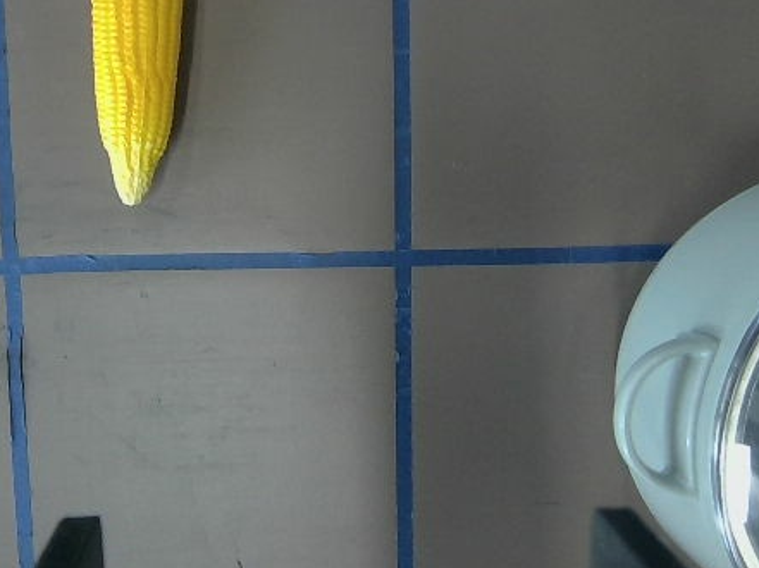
Q: How far in front of the tool tip does the pot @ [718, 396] sit along the tool axis, ignoring sideways offset? (Unit: mm) A rough figure will do.
A: 183 millimeters.
Q: The gripper must shift which way to line up with the pot, left or right?
A: Right.
